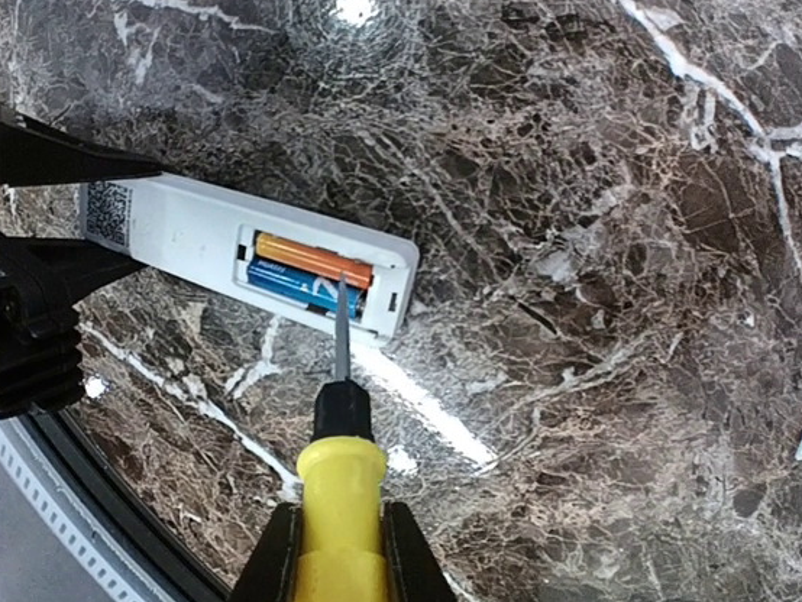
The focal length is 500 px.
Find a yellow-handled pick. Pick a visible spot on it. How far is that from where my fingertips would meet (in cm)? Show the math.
Where the fingertips would meet: at (342, 523), depth ≈ 9.4 cm
Yellow-handled pick: at (343, 466), depth ≈ 8.8 cm
Ahead = object depth - fingertip depth = 8.8 - 9.4 = -0.6 cm
Right of the fingertips ≈ 0.0 cm
Down from the fingertips ≈ -1.6 cm
Distance = sqrt(ahead^2 + right^2 + down^2) = sqrt((-0.6)^2 + 0.0^2 + (-1.6)^2) = 1.7 cm
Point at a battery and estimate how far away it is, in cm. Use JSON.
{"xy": [320, 262], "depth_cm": 16.6}
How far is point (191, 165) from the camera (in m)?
0.20
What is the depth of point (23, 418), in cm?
28.5
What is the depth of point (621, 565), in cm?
16.4
